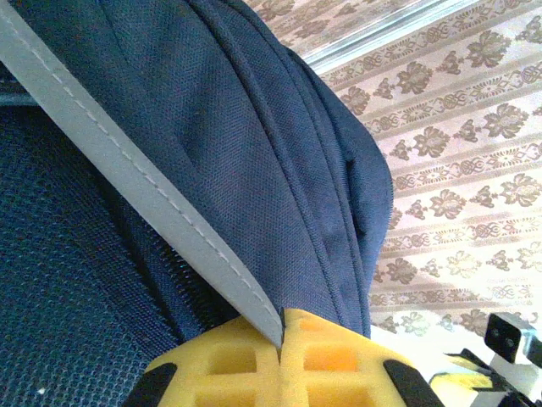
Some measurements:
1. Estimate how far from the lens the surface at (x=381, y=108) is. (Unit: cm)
Approximately 74.3 cm
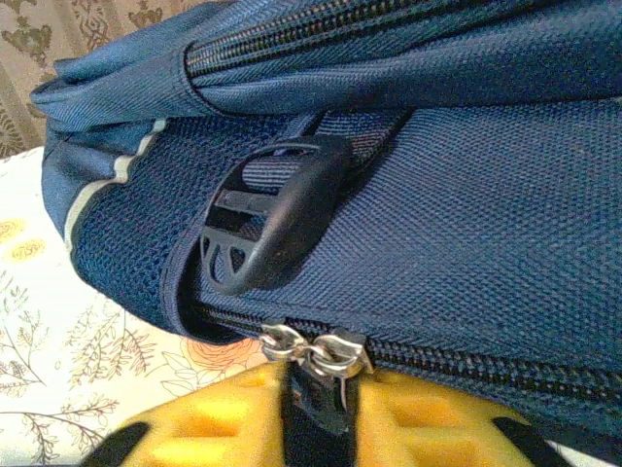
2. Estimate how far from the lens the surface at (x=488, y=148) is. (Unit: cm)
Approximately 7.6 cm
